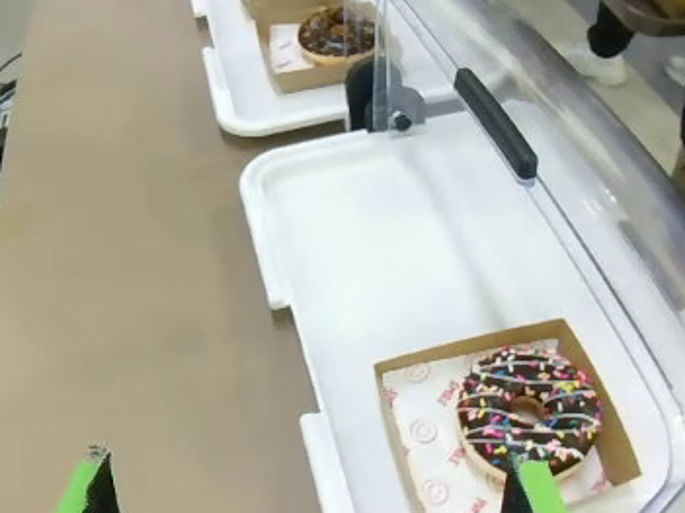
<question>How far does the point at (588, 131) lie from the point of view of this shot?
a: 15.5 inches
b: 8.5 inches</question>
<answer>a</answer>
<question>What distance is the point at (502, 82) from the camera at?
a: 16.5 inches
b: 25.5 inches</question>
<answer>a</answer>
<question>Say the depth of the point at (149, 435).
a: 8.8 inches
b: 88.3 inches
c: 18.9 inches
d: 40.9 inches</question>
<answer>c</answer>
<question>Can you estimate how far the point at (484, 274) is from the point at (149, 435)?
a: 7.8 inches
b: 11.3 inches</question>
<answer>b</answer>
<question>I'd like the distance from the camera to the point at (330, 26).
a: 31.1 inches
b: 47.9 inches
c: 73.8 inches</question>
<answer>a</answer>
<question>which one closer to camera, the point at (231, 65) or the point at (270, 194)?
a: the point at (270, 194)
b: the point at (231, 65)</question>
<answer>a</answer>
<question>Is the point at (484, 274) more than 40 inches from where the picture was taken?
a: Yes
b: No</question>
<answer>b</answer>
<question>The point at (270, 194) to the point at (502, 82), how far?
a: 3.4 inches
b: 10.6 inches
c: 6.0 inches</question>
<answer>b</answer>
